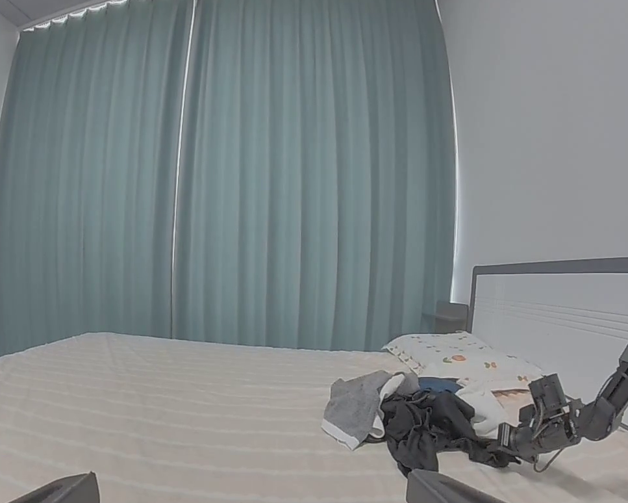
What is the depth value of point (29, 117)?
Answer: ~2.00 m
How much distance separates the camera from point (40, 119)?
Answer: ~2.00 m
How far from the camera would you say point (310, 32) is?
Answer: ~2.12 m
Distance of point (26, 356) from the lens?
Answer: ~0.96 m
